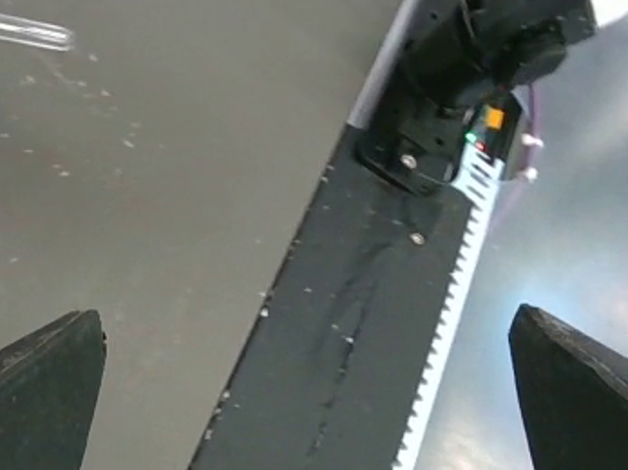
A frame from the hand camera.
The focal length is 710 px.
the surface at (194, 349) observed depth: 38.8cm
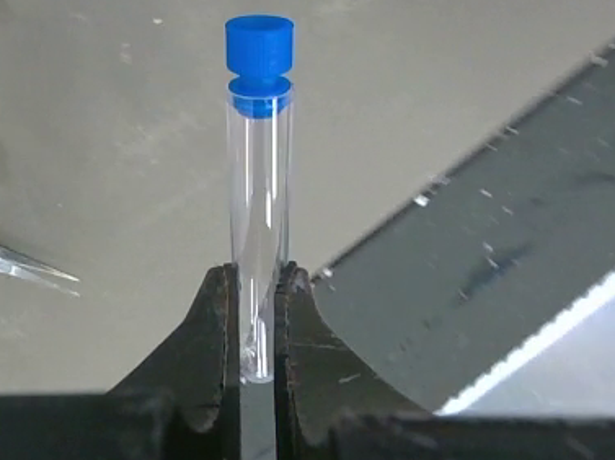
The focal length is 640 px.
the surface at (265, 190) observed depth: 12.9cm
